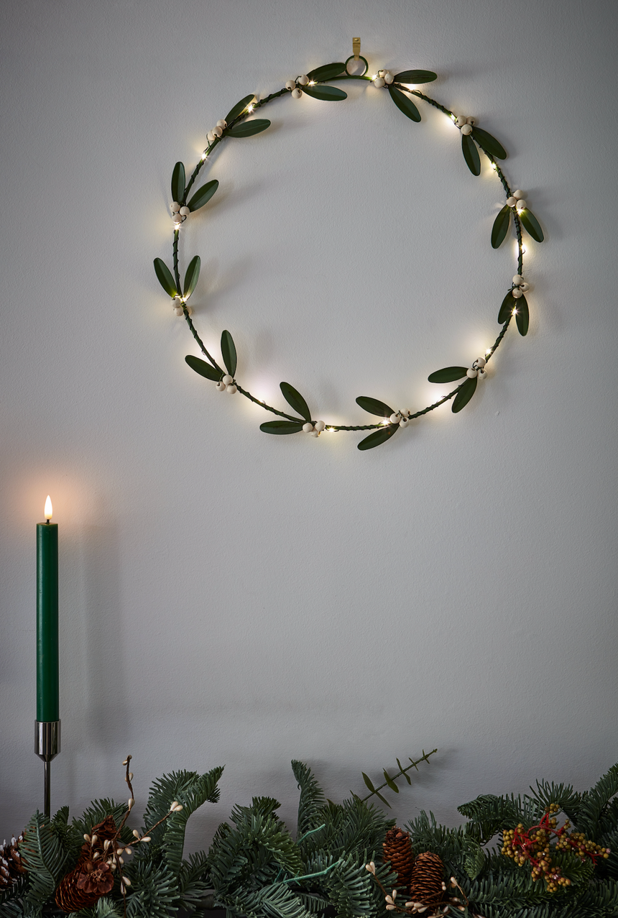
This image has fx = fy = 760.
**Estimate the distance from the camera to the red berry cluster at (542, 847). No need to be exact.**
69 cm

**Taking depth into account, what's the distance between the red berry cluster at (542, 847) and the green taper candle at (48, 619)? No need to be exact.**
52 cm

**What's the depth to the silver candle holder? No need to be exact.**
75 cm

